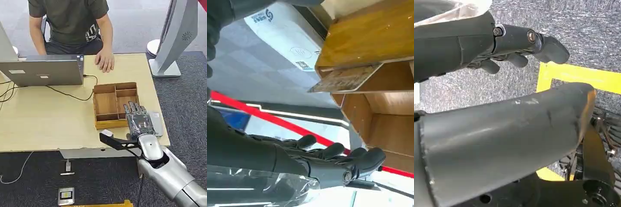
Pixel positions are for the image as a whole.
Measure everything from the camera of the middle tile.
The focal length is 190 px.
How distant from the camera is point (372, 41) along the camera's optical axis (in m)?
0.157

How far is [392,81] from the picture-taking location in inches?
6.43

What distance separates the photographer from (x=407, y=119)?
236 mm

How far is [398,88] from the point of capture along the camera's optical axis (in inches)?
6.07

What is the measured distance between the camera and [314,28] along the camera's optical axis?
22.4 centimetres

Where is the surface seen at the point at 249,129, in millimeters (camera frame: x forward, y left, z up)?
(5140, 1583, -674)

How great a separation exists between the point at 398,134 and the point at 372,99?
6.0cm

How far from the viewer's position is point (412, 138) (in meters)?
0.220

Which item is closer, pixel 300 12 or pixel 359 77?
pixel 359 77

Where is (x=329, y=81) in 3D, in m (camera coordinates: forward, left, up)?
(0.163, -0.017, 0.019)

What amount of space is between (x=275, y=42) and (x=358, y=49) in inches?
4.94

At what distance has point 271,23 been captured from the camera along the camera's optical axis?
219mm

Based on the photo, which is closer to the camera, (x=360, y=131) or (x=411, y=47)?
(x=411, y=47)

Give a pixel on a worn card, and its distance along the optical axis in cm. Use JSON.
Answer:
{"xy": [345, 79], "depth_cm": 14.9}

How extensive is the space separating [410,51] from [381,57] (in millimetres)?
22

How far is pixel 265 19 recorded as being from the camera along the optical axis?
0.218 m

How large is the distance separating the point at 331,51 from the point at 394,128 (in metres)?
0.138
